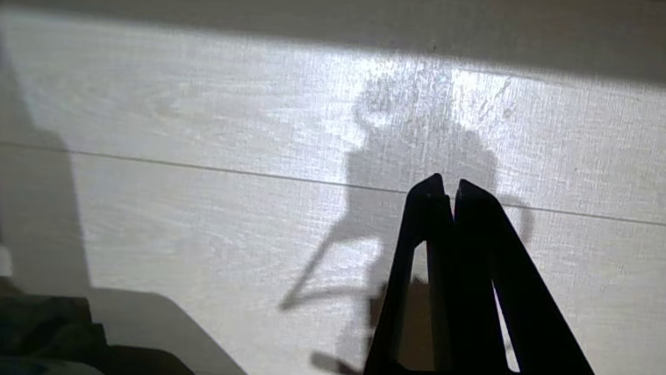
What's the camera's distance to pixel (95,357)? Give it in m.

0.529 metres from the camera.

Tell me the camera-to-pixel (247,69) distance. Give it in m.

I'd say 0.521 metres.

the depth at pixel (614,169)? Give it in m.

Roughly 0.484 metres.

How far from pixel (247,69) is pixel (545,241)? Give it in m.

Roughly 0.309 metres.

